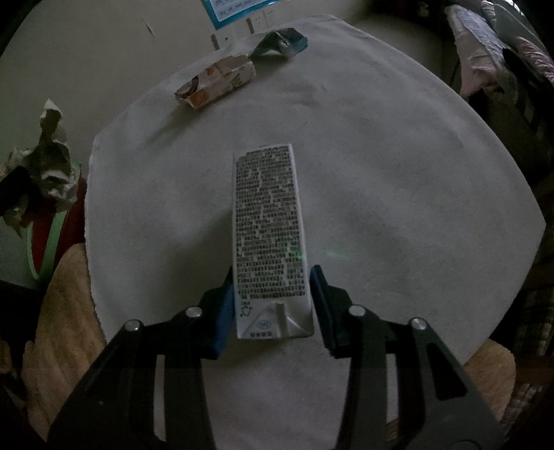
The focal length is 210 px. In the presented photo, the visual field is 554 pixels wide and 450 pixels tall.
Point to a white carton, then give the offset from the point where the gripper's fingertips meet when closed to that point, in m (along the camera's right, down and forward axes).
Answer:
[268,221], offset (-0.005, -0.035, -0.022)

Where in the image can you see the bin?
(45, 249)

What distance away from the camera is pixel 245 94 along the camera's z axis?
213 mm

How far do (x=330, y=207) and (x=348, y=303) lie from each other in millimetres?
82

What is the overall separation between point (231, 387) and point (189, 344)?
0.103 m

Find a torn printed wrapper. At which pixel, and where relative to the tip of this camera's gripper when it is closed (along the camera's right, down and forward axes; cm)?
(215, 82), offset (-7.0, -18.8, 6.7)

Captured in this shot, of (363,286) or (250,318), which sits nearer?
(250,318)

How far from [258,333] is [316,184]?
114 mm

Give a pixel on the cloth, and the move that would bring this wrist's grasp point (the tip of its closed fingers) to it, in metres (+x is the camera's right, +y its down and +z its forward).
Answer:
(398, 172), offset (0.098, -0.073, 0.021)

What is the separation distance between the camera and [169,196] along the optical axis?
0.183 metres

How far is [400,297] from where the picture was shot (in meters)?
0.122

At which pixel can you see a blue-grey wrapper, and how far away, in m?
(284, 41), 0.201 m

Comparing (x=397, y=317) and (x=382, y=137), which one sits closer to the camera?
(x=397, y=317)

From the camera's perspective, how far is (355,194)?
152mm

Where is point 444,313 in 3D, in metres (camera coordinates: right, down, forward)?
(0.125, 0.071, 0.109)

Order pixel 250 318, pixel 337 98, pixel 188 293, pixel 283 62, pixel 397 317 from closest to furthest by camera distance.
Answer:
pixel 250 318, pixel 397 317, pixel 188 293, pixel 337 98, pixel 283 62

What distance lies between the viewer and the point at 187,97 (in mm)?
193

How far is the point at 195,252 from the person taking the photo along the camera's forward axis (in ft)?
0.525

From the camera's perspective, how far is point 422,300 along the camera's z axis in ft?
0.383

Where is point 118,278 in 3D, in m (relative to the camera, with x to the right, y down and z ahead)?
(-0.160, 0.061, 0.165)

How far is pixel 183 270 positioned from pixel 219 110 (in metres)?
0.171

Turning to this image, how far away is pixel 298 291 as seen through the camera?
9.4 centimetres
